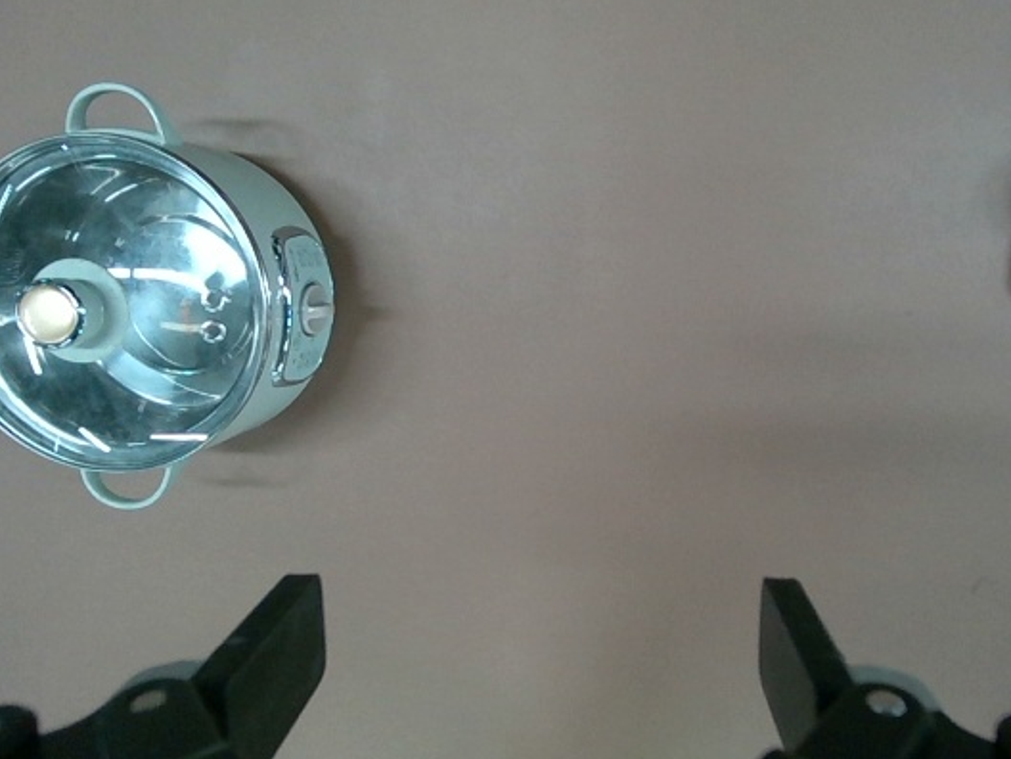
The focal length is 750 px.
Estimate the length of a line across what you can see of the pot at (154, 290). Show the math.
True size ≈ 24.8 cm
Edges: (11, 153), (245, 430)
Size in pixels = sqrt((245 - 11)^2 + (430 - 153)^2) = 363 px
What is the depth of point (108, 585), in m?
0.694
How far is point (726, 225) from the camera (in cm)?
63.3
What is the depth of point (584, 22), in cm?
61.6
